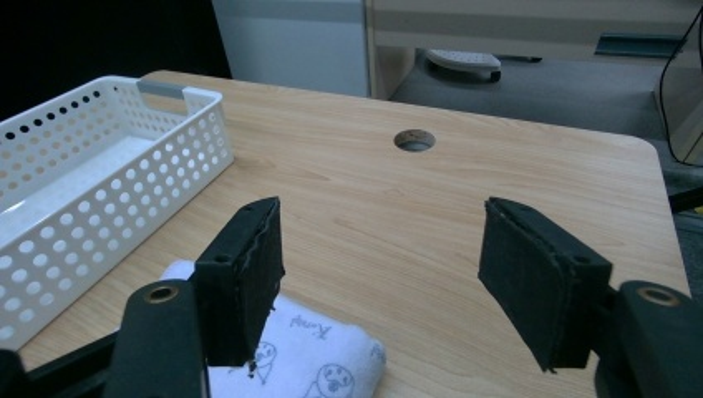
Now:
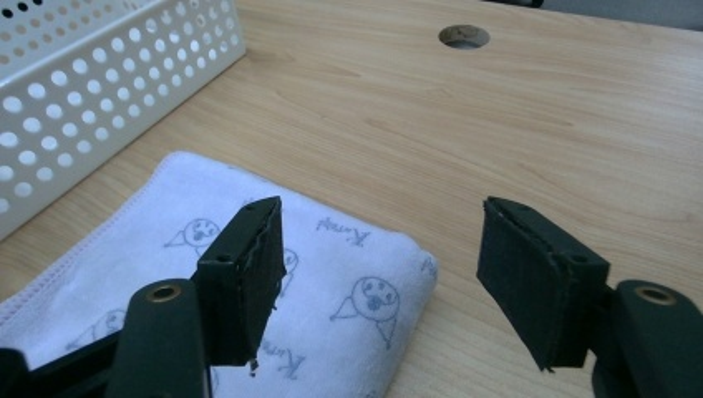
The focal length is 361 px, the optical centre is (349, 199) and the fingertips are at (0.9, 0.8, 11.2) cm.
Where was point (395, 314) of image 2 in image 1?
[350, 393]
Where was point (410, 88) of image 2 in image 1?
[370, 189]
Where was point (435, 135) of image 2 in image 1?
[390, 231]
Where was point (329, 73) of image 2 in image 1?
[303, 178]
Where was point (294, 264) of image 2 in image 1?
[273, 356]
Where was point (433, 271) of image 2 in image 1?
[381, 355]
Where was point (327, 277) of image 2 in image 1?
[298, 366]
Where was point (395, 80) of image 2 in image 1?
[358, 182]
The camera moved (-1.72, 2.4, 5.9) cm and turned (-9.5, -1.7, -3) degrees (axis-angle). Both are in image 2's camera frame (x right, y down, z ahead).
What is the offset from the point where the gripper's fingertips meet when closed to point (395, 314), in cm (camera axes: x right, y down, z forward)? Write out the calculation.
Same point in image 1: (350, 393)
Lens distortion: small
Corrected for the turn = (350, 393) rotated by (9.5, 1.7, 3) degrees = (352, 322)
Shift in x = 352 - 395 = -43 px
Pixels from centre = 352 - 349 = 3 px
Depth = (focal length · move right - pixels from centre · move ahead) / shift = (361 · (-1.72) - 3 · 5.9) / (-43) = (-620.92 - 17.7) / (-43) = -638.62 / (-43) = 14.9 cm
Right of the camera = (x - centre x) · depth / focal length = (395 - 349) · 14.9 / 361 = 1.9 cm
Down from the camera = (y - centre y) · depth / focal length = (314 - 199) · 14.9 / 361 = 4.7 cm
Offset = (right, down, depth) - fingertips = (1.9, 4.7, 14.9) - (0.9, 0.8, 11.2) = (1.0, 3.9, 3.7) cm
If I closed now, would that point be between the fingertips? no
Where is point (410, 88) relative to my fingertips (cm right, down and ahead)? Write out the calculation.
Same point in image 1: (370, 189)
Lens distortion: small
Corrected for the turn = (370, 189) rotated by (9.5, 1.7, 3) degrees = (383, 130)
Shift in y = 130 - 88 = 42 px
Pixels from centre = 130 - 199 = -69 px
Depth = (focal length · move down - pixels from centre · move ahead) / shift = (361 · 2.4 - (-69) · 5.9) / 42 = (866.4 - (-407.1)) / 42 = 1273.5 / 42 = 30.3 cm
Right of the camera = (x - centre x) · depth / focal length = (410 - 349) · 30.3 / 361 = 5.1 cm
Down from the camera = (y - centre y) · depth / focal length = (88 - 199) · 30.3 / 361 = -9.3 cm
Offset = (right, down, depth) - fingertips = (5.1, -9.3, 30.3) - (0.9, 0.8, 11.2) = (4.2, -10.1, 19.1) cm
If I closed now, would that point be between the fingertips? no
